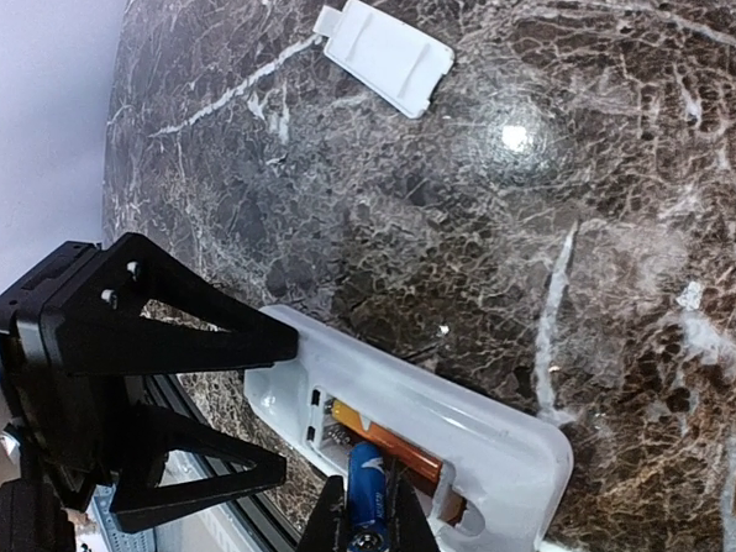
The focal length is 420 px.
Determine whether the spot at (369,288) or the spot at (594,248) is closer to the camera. The spot at (594,248)
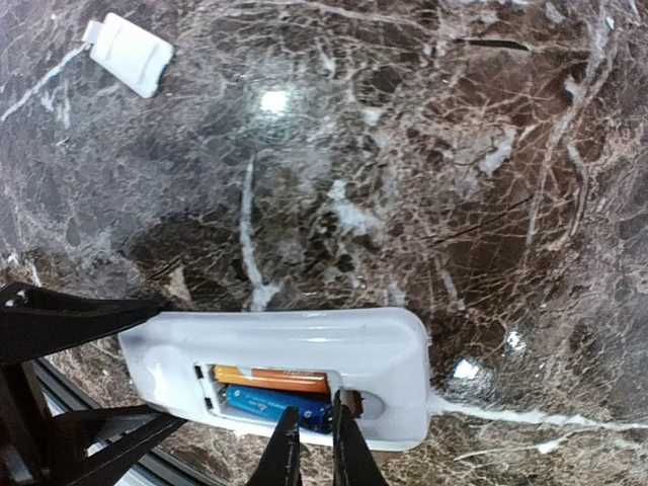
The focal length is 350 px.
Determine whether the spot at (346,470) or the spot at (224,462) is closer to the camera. The spot at (346,470)
